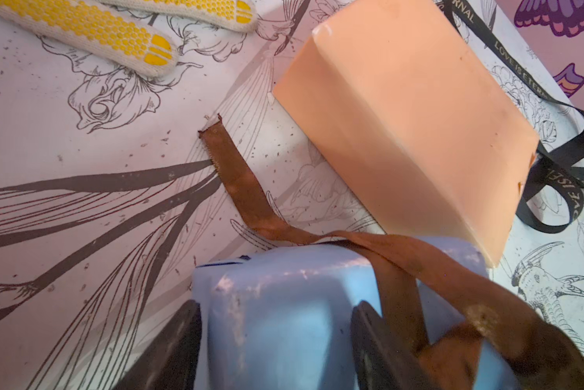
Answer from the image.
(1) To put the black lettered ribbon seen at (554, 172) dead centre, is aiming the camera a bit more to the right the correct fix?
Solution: yes
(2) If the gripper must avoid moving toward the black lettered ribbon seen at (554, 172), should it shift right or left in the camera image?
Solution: left
